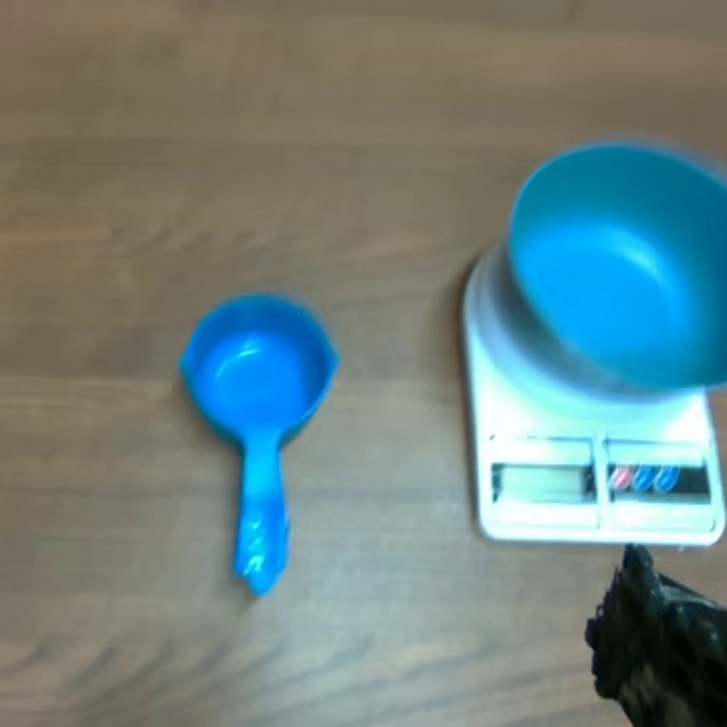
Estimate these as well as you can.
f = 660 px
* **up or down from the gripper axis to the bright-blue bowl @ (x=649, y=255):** down
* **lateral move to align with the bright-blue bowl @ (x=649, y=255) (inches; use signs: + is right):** 9.2
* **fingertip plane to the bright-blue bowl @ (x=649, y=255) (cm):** 36.0
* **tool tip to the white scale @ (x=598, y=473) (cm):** 36.2
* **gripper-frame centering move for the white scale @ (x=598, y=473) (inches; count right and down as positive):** [7.2, 6.5]
